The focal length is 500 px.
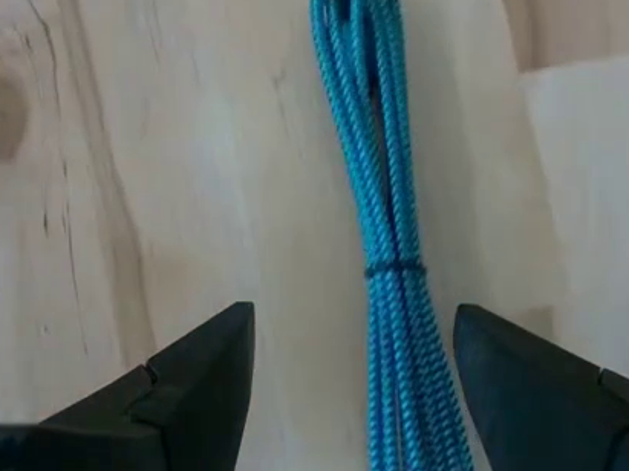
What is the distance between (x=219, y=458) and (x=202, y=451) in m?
0.010

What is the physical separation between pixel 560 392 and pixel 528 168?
95 mm

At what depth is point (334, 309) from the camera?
0.142 meters

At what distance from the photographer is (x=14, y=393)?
0.449 feet

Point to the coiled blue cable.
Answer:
(383, 245)

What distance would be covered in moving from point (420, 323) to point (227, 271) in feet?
0.182

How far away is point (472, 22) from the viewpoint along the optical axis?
15.1 cm

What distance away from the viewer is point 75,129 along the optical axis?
0.472 ft

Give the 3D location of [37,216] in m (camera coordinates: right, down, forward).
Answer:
(-0.080, -0.005, 0.141)

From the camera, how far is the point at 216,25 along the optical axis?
0.148m

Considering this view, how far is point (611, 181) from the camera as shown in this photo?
5.84 inches

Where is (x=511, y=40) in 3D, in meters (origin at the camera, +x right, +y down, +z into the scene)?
(0.060, -0.059, 0.151)

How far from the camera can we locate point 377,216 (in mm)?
130

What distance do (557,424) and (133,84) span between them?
0.136 meters

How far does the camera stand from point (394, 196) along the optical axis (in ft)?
0.431
